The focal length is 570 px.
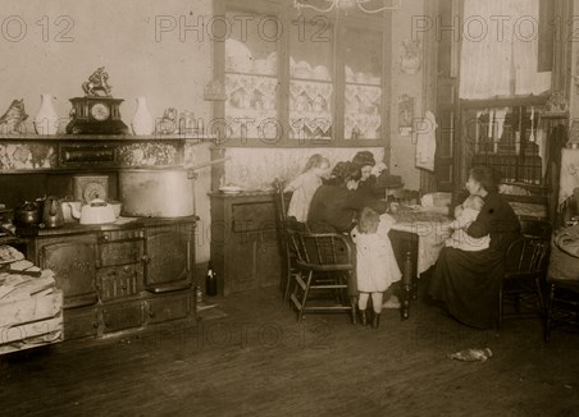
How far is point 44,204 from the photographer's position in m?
4.09

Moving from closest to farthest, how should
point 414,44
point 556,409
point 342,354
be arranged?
point 556,409 → point 342,354 → point 414,44

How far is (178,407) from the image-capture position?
3260 mm

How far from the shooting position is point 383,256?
4.52m

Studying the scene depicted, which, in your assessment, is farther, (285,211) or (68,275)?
(285,211)

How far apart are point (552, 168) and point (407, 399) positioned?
3003 mm

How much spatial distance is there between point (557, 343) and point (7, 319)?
12.4ft

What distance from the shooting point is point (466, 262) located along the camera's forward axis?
4.53 meters

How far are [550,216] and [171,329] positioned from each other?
12.1 feet

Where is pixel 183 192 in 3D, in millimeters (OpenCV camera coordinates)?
(-869, -133, 4630)

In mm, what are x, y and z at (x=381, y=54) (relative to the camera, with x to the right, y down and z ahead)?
(1173, -1978, 7188)

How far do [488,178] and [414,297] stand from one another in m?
1.41

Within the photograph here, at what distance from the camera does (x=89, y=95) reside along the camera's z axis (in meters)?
4.62

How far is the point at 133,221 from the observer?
4383 millimetres

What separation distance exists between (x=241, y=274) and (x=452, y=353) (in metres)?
2.31

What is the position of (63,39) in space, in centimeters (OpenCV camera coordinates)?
(-192, -144, 473)

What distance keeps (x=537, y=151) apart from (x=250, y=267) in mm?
3165

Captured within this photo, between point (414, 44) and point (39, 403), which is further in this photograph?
point (414, 44)

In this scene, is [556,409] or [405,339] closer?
[556,409]

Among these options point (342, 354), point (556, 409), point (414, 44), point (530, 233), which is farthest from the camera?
point (414, 44)

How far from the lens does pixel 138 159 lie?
500 centimetres

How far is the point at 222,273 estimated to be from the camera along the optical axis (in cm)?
559

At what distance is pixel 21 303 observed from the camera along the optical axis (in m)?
3.17
